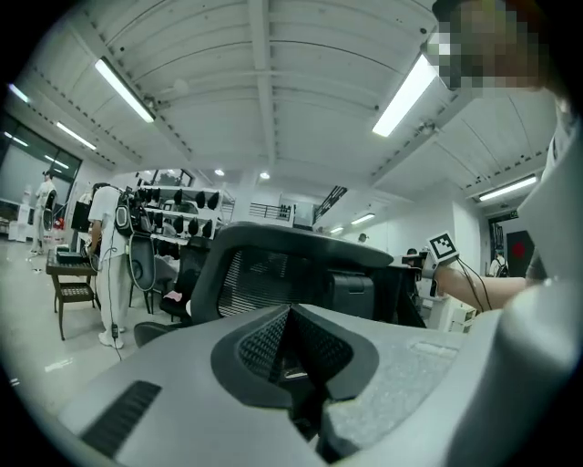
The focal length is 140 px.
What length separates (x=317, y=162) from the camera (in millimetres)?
2489

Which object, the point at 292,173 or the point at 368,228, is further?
the point at 368,228

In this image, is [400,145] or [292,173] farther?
[292,173]

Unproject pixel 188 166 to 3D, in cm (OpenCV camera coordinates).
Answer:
(-238.3, -158.6, 257.5)

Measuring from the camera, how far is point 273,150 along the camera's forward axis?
83.24 inches

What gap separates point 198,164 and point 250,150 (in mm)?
1206

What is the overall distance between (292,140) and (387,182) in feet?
7.097

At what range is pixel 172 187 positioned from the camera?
1777 millimetres

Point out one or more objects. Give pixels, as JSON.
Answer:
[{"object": "mesh backrest", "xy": [273, 264]}]

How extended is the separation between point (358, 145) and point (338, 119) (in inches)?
22.54

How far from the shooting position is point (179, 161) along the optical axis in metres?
2.459

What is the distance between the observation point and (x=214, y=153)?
8.104 feet

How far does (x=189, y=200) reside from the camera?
196.5 centimetres

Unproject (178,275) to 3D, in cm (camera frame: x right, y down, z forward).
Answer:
(-133.5, 49.1, 134.7)

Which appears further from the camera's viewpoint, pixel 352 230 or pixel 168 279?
pixel 352 230

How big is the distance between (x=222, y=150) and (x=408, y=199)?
4.155 meters

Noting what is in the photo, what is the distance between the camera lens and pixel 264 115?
4.526 feet

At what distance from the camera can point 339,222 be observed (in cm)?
508.9
